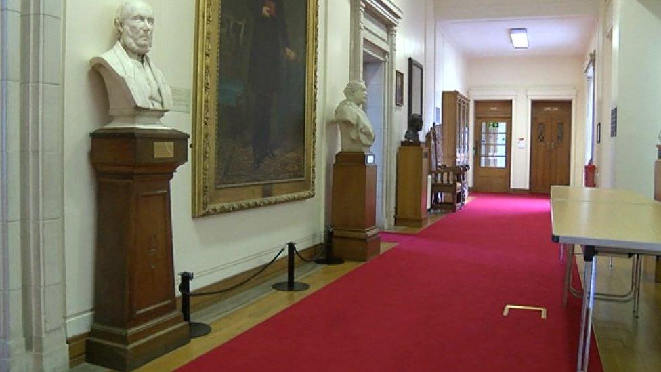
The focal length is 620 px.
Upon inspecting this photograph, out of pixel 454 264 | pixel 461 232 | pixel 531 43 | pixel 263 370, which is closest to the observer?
pixel 263 370

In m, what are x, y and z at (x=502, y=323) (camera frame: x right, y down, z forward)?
(1.22, 0.97, 4.34)

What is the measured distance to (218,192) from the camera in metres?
4.65

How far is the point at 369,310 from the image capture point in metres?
4.63

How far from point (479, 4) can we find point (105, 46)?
34.3 feet

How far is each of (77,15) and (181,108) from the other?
1.04 m

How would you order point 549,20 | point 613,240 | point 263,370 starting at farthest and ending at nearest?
point 549,20 > point 263,370 > point 613,240

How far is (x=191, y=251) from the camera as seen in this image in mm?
4402

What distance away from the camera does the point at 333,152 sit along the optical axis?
23.2 feet

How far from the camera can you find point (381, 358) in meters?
3.57

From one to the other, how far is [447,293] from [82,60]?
3392mm

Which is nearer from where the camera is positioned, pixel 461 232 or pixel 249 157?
pixel 249 157

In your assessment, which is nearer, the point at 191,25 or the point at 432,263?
the point at 191,25

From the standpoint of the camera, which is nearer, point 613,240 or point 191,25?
point 613,240

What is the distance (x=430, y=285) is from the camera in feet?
18.1

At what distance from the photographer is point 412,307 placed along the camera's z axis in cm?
472

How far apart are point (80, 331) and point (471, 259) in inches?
180

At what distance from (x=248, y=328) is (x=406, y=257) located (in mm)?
3182

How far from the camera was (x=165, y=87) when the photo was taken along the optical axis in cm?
367

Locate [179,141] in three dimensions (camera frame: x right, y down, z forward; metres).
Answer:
(-0.88, -0.26, 3.58)

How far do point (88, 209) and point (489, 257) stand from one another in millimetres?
4850

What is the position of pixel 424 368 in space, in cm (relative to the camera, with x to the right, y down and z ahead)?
(52, 101, 339)

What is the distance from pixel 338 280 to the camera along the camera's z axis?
5637mm
